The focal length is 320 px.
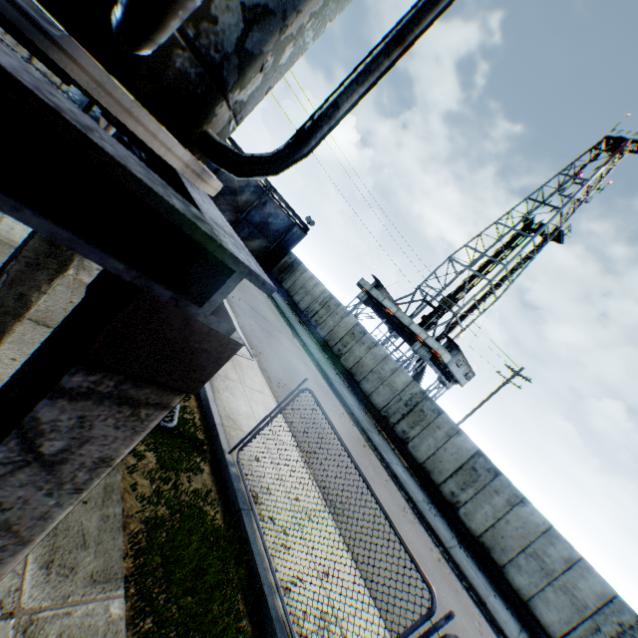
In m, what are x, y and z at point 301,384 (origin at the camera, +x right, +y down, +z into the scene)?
(-0.34, 1.26, 6.14)

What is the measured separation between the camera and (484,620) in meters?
10.3

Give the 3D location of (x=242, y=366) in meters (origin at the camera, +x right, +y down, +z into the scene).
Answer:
(-2.44, 1.51, 10.19)

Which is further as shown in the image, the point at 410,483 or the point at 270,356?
the point at 410,483

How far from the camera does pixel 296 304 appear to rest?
27703 mm

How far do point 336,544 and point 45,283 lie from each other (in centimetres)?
718

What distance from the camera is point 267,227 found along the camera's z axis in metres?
27.8

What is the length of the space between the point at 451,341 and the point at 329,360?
506 inches

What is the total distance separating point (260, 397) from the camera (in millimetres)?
9484

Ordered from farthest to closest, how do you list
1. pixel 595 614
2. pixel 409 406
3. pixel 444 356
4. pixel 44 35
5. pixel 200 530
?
1. pixel 444 356
2. pixel 409 406
3. pixel 595 614
4. pixel 200 530
5. pixel 44 35

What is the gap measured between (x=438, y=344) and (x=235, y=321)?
20.6 metres

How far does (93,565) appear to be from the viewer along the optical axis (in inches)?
131

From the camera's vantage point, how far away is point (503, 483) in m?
14.5

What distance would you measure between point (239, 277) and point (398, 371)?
784 inches

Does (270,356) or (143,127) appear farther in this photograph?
(270,356)

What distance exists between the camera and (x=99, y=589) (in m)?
3.21

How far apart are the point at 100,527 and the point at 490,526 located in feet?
52.6

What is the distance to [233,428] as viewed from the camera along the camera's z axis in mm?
7188

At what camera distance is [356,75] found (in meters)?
1.34

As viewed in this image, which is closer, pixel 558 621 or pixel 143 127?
pixel 143 127

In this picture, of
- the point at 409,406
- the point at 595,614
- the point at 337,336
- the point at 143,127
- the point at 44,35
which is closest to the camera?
the point at 44,35

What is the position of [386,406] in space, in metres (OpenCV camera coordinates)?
(4.04, 5.24, 19.17)

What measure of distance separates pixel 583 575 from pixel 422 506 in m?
6.01
